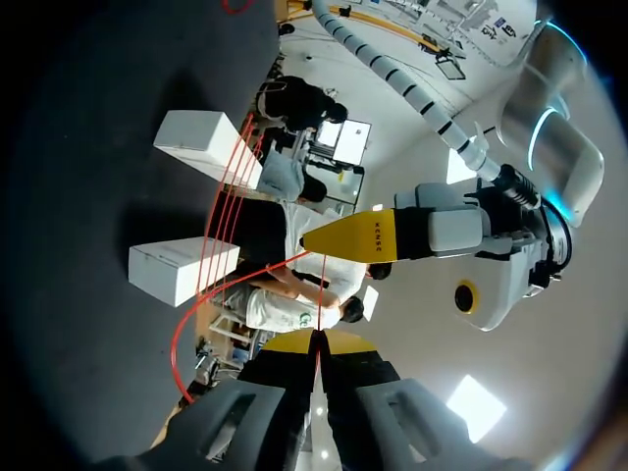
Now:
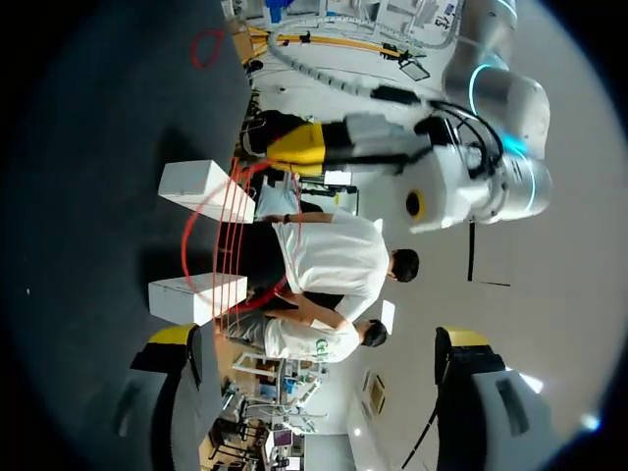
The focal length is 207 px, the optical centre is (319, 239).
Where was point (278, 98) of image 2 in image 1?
[302, 66]
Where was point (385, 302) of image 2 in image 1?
[369, 288]
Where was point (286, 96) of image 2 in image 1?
[311, 65]
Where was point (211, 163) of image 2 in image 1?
[221, 117]
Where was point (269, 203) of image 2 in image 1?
[273, 170]
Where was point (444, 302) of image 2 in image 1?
[429, 303]
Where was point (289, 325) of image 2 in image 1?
[274, 296]
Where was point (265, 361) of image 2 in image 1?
[242, 325]
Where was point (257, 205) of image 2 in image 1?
[262, 170]
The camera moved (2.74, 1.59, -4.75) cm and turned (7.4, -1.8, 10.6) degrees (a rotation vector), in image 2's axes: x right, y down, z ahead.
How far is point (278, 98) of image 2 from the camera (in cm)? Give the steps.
Same point in image 1: (302, 66)
Lens distortion: too large to triangulate
Depth ≈ 251.6 cm
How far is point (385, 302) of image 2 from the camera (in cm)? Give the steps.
Same point in image 1: (369, 288)
Lens distortion: small
Corrected for the turn = (369, 288) rotated by (-7.4, 1.8, -10.6) degrees = (389, 306)
Parallax in x = 389 − 385 = 4 px, too small to triangulate
Depth ≈ 391.2 cm
